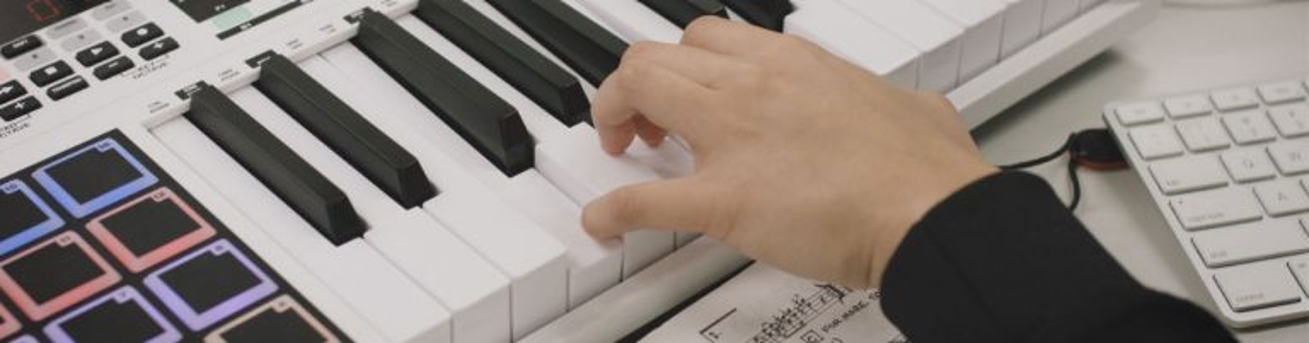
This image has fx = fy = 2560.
sensor-to-black piano key near (449, 93) distance: 89.3 cm
